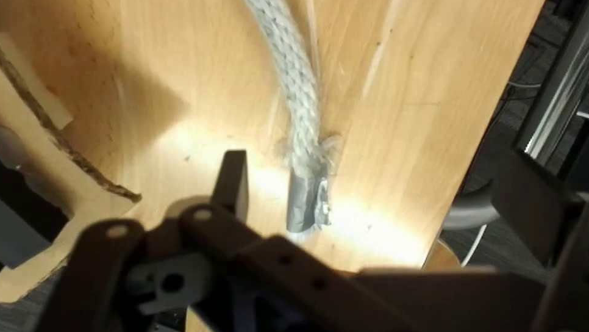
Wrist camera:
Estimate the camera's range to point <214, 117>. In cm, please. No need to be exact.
About 26 centimetres

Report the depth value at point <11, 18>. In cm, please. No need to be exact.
About 23 centimetres

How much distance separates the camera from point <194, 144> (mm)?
About 271 millimetres

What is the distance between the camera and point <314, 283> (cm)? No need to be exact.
About 8 centimetres

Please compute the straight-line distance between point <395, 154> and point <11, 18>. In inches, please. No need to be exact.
About 9 inches

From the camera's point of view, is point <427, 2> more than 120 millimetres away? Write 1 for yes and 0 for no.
1

